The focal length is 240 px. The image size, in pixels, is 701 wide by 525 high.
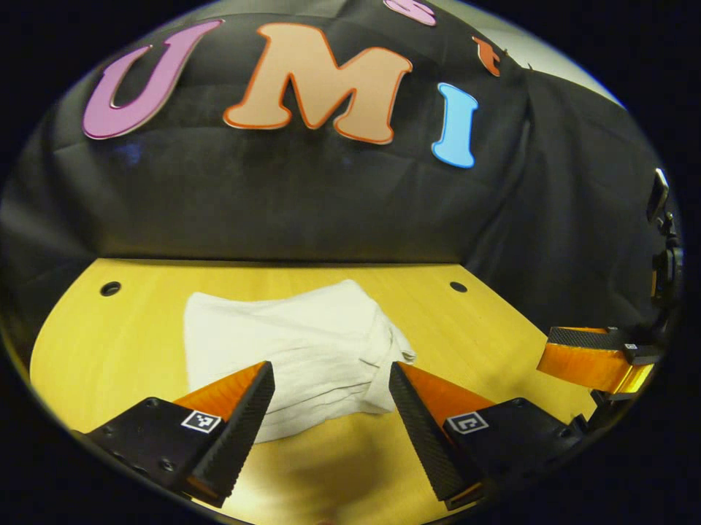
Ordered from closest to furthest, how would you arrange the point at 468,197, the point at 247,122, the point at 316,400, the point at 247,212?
1. the point at 316,400
2. the point at 247,122
3. the point at 247,212
4. the point at 468,197

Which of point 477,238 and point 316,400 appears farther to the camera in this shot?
point 477,238

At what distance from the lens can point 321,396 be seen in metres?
0.202

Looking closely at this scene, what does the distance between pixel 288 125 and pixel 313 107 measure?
0.054 meters

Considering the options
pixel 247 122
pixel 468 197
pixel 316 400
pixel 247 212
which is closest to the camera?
pixel 316 400

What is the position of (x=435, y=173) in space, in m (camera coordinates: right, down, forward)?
(0.180, -0.212, 0.434)

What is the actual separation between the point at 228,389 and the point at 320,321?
0.668 ft

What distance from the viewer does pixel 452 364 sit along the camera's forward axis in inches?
11.57

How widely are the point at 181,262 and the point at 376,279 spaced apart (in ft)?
1.348

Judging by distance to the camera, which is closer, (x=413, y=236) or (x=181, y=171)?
(x=181, y=171)

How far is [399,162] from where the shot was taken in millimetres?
398

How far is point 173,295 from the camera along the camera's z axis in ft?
0.984

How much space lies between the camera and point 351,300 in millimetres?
327

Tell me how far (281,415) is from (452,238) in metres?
0.565

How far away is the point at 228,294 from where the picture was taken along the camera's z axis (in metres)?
0.344

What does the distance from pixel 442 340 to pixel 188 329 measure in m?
0.383

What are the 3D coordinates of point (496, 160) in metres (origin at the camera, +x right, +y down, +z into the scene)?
(0.379, -0.297, 0.462)

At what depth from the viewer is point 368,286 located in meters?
0.463

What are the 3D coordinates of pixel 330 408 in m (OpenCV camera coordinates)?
(-0.018, 0.170, 0.195)

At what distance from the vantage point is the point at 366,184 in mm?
406

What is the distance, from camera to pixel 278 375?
208 mm

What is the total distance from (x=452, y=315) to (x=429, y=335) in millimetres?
97

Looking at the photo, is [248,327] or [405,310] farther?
[405,310]
